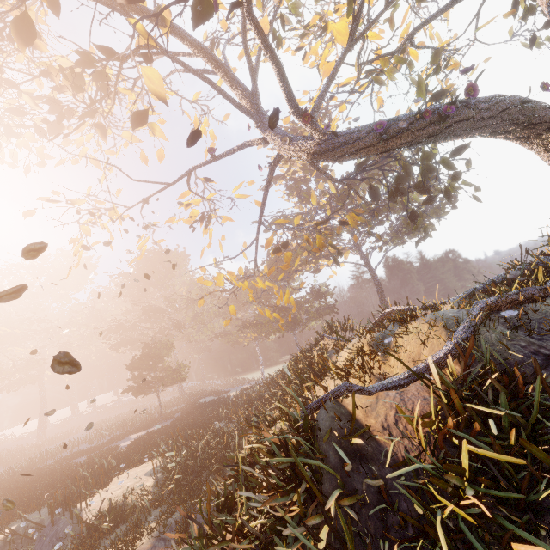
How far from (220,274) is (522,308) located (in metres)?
14.2

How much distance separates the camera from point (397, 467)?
392 centimetres

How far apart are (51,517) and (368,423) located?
1568cm

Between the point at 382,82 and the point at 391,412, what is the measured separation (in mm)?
14927

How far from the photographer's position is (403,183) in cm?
1428

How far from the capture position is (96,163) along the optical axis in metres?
16.7

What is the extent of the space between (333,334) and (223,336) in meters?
39.5

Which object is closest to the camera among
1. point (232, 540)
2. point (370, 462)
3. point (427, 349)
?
point (370, 462)

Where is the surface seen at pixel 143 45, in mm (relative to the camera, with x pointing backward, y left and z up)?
(-10117, 4853, 8426)

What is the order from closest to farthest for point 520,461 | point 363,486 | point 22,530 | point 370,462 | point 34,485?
point 520,461
point 363,486
point 370,462
point 22,530
point 34,485

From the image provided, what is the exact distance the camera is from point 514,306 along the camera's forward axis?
19.2 ft

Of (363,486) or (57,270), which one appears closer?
(363,486)

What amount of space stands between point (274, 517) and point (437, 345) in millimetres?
4801

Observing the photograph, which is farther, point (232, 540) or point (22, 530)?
point (22, 530)

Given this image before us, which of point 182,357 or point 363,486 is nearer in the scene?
point 363,486

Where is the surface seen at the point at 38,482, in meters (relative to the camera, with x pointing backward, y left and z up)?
(-20.02, 17.23, -15.11)

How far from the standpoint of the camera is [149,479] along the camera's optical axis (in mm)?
13945

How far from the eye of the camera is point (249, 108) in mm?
11961

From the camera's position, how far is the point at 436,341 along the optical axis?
20.9 ft

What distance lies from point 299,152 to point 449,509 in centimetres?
933

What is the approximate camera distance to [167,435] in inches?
840

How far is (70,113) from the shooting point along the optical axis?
14.0 m

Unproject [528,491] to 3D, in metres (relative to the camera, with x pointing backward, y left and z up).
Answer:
(-3.33, -3.08, -2.62)
